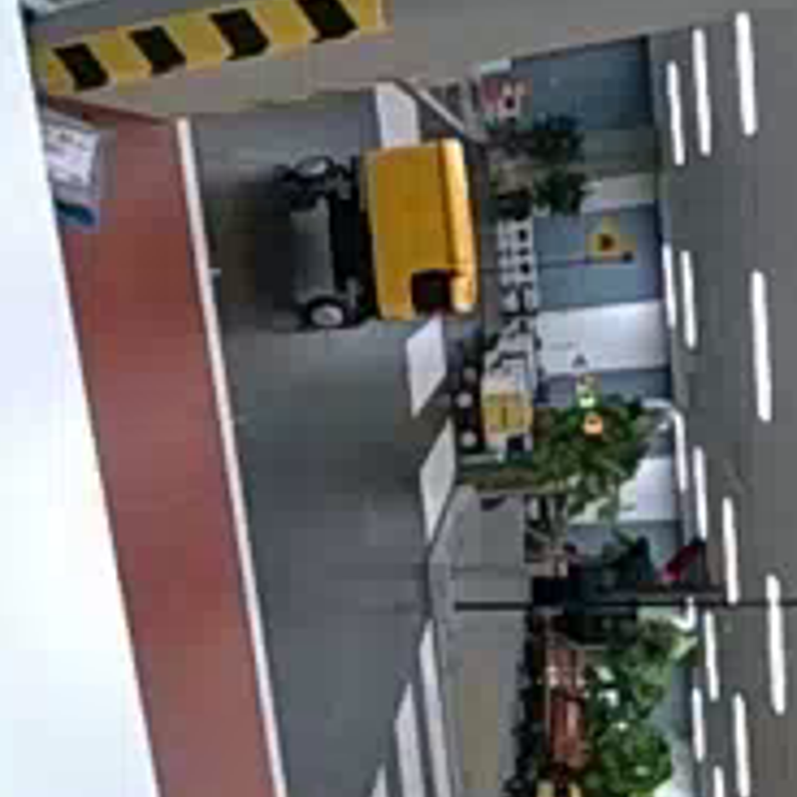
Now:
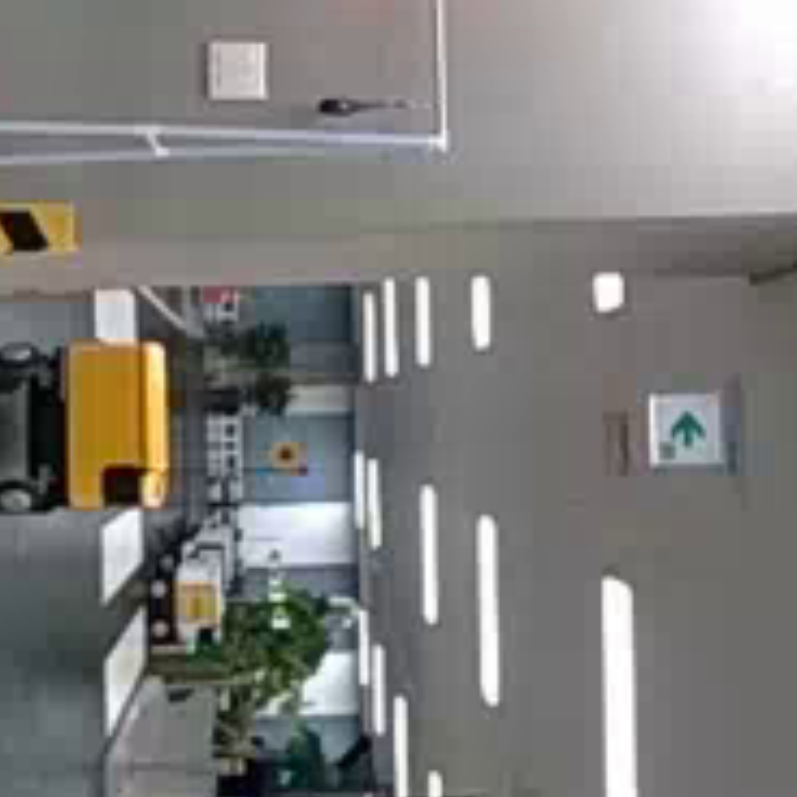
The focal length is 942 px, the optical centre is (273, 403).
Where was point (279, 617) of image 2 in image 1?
[591, 422]
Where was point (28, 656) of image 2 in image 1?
[350, 466]
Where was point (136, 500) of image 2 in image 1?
[446, 306]
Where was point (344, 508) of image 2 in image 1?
[653, 307]
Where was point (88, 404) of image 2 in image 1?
[390, 212]
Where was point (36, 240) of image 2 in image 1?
[344, 22]
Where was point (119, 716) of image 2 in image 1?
[437, 523]
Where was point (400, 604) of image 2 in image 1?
[727, 402]
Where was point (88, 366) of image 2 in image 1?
[387, 171]
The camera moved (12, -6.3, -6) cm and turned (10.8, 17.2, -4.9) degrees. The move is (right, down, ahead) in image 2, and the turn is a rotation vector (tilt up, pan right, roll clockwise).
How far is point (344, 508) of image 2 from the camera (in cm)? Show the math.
In image 1: (653, 307)
Lens distortion: small
With the camera's turn undone = (653, 307) rotated by (-10.8, -17.2, 4.9) degrees = (350, 506)
Parallax in x = 350 − 344 = 6 px, too small to triangulate
Depth by eye ≈ 1036.3 cm
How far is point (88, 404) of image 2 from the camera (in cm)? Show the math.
In image 1: (390, 212)
Lens distortion: small
With the camera's turn undone = (390, 212) rotated by (-10.8, -17.2, 4.9) degrees = (113, 391)
Parallax in x = 113 − 88 = 25 px
Pixels from centre = 113 − 273 = -160 px
Depth = (focal length × move right − pixels from centre × move ahead) ÷ parallax = (942 × 12 − (-160) × (-6)) ÷ 25 = (11304 − 960) ÷ 25 = 10344 ÷ 25 = 413.8 cm
